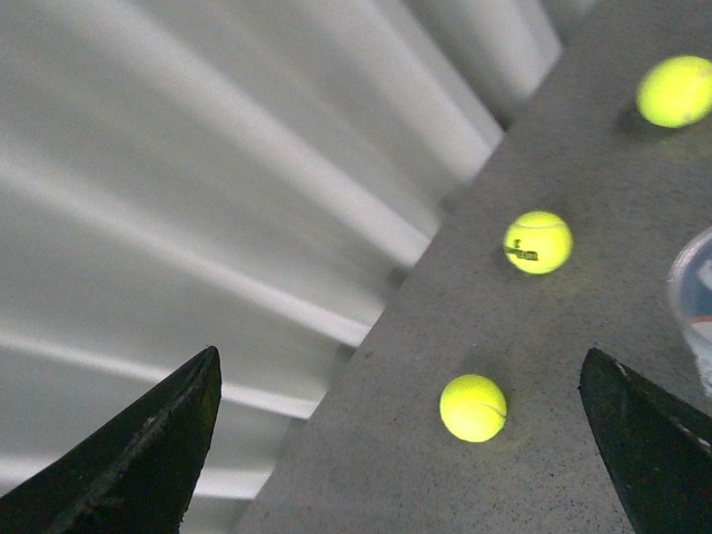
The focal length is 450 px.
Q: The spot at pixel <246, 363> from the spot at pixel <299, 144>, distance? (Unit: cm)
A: 29 cm
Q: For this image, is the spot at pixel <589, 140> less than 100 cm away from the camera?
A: Yes
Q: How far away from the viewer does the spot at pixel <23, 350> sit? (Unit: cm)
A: 43 cm
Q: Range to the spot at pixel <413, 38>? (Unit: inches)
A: 20 in
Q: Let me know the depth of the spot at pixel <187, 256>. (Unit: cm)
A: 47 cm
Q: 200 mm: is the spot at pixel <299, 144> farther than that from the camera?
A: Yes
